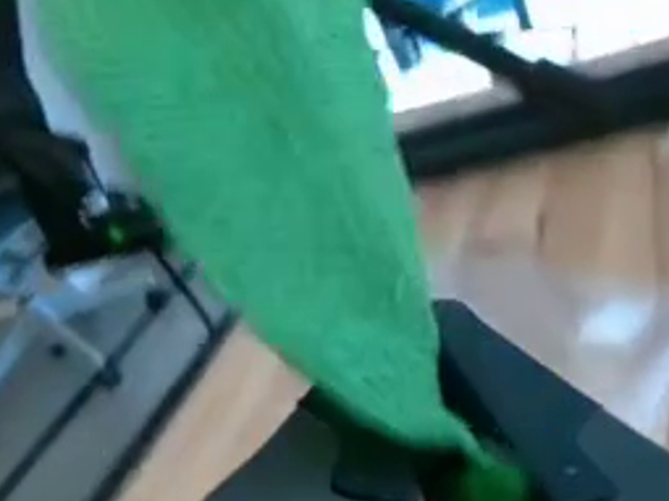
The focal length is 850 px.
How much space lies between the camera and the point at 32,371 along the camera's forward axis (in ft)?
8.202

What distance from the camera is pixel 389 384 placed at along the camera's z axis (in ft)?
0.257

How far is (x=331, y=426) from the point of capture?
0.073 meters

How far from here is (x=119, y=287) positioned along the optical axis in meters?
2.767

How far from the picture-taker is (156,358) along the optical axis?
223.6 centimetres

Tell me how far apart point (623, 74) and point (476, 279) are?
214 millimetres

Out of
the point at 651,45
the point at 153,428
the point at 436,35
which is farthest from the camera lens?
the point at 651,45

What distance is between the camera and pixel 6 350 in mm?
2450

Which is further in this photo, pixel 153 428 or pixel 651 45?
pixel 651 45

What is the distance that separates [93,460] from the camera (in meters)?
1.927

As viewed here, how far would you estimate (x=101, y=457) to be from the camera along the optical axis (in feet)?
6.321

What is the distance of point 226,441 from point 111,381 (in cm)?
188.8

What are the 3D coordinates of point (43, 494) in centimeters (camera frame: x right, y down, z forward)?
(-63.5, 52.9, 189.6)

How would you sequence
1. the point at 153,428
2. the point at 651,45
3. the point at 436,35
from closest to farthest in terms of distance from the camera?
the point at 153,428, the point at 436,35, the point at 651,45

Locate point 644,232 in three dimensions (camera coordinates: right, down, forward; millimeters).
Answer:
(159, -10, 434)

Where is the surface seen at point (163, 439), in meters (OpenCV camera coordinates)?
(-0.090, 0.099, 0.455)

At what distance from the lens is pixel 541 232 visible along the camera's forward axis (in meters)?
0.479

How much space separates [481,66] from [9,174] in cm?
41.7

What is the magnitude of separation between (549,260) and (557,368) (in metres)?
0.098

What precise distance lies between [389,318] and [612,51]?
0.613m
